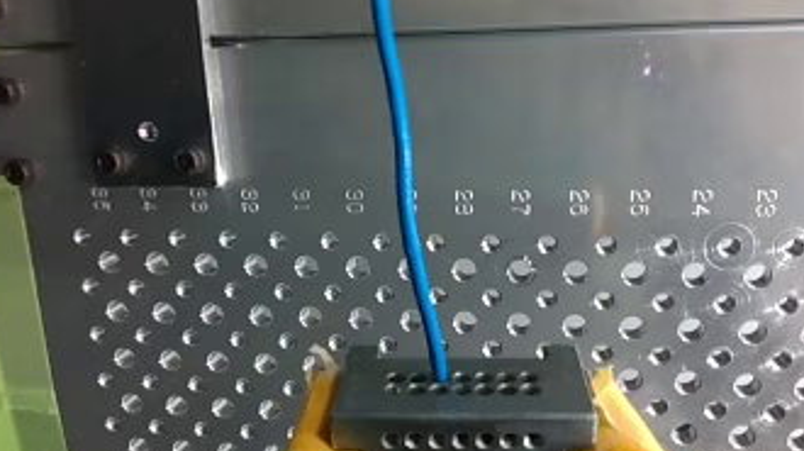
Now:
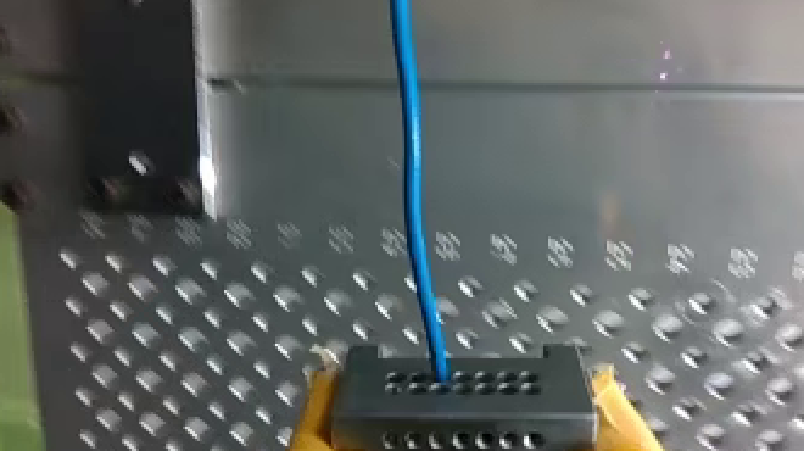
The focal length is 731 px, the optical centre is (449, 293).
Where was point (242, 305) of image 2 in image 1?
[258, 276]
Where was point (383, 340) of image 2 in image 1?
[405, 306]
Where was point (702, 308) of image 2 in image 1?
[728, 252]
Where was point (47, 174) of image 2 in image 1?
[52, 151]
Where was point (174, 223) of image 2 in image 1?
[186, 194]
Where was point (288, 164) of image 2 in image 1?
[300, 127]
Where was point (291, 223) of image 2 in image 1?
[304, 189]
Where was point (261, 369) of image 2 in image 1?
[285, 343]
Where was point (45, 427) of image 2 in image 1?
[62, 415]
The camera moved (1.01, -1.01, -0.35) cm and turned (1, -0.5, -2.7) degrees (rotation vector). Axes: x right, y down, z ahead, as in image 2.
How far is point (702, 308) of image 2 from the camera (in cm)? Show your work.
Match in image 1: (728, 252)
Lens distortion: small
Without the rotation = (728, 252) rotated by (-1, 0.5, 2.7) degrees = (736, 278)
Parallax in x = 736 - 702 = 34 px
Pixels from centre = 736 - 449 = 287 px
Depth = (focal length * move right - pixels from centre * move ahead) / parallax = (731 * 1.01 - 287 * (-0.35)) / 34 = (738.31 - (-100.45)) / 34 = 838.76 / 34 = 24.7 cm
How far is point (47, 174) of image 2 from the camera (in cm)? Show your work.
Match in image 1: (52, 151)
Lens distortion: small
Without the rotation = (52, 151) rotated by (-1, 0.5, 2.7) degrees = (68, 147)
Parallax in y = 147 - 174 = -27 px
Pixels from centre = 147 - 293 = -146 px
Depth = (focal length * move down - pixels from centre * move ahead) / parallax = (731 * (-1.01) - (-146) * (-0.35)) / (-27) = (-738.31 - 51.1) / (-27) = -789.41 / (-27) = 29.2 cm
